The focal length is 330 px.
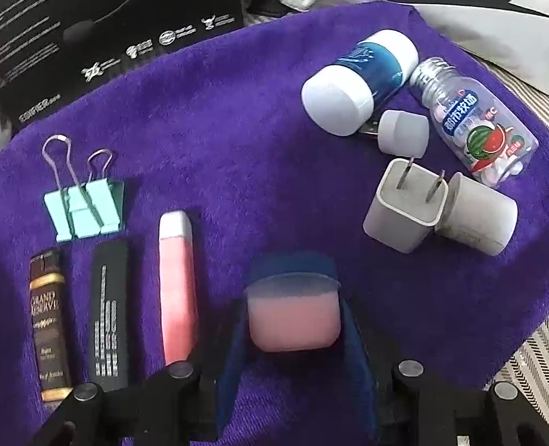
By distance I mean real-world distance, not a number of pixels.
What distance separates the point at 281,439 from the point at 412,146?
14.3 cm

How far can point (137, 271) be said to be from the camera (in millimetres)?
139

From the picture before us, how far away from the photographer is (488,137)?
0.434ft

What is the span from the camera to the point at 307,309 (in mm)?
111

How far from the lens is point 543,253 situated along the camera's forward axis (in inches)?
4.88

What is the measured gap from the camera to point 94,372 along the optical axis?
4.28 inches

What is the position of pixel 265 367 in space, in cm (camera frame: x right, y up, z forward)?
(-0.4, -5.7, 11.8)

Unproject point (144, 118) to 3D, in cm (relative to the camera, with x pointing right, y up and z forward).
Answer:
(-7.7, 6.1, 17.4)

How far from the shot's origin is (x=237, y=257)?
0.141m

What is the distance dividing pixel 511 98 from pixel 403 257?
0.118m

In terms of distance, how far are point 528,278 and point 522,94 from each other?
0.172 m

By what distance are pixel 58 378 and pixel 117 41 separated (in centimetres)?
21.8

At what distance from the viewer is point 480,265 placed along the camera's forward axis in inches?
5.11

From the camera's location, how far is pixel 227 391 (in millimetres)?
79

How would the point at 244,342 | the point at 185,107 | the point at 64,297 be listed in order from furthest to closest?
the point at 185,107
the point at 64,297
the point at 244,342

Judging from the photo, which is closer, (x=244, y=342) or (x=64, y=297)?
(x=244, y=342)

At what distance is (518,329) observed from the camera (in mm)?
101

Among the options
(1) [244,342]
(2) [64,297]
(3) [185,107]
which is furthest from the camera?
(3) [185,107]

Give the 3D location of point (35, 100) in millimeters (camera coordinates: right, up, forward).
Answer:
(-187, 94, 186)

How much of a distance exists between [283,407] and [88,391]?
0.240 ft

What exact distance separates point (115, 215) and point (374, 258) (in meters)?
0.123

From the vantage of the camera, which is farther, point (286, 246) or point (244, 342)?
point (286, 246)
